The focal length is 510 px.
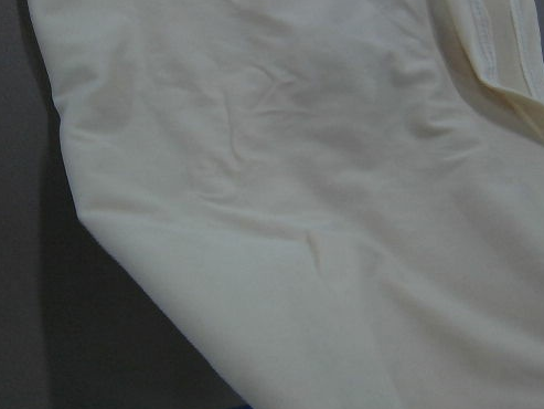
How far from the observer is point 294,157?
30.1 cm

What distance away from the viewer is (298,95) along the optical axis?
1.004 feet

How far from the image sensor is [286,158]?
11.74 inches

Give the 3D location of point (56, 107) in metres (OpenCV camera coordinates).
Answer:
(-0.106, -0.048, 0.257)

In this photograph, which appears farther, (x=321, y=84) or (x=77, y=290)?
(x=321, y=84)

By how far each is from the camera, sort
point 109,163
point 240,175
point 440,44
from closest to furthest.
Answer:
point 109,163, point 240,175, point 440,44

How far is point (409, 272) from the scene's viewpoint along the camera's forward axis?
0.996ft

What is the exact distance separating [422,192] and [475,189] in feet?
0.124

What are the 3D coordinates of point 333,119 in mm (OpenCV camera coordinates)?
(38, -52, 313)

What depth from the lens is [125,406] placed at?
268mm

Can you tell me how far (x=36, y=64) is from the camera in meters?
0.262

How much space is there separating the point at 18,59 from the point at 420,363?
0.878 ft

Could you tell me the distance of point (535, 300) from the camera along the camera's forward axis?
0.324 m

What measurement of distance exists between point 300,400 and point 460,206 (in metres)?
0.188

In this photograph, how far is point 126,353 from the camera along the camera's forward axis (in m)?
0.269

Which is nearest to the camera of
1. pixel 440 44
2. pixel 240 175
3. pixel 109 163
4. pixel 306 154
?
pixel 109 163

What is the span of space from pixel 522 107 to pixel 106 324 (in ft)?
1.007

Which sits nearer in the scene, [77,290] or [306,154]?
[77,290]

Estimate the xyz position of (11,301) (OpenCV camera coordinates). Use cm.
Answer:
(-12.6, 4.7, 25.5)

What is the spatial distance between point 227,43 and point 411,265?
170 mm

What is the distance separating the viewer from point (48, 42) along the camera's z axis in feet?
0.854

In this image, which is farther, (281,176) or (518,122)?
(518,122)

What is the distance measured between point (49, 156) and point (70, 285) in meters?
0.065
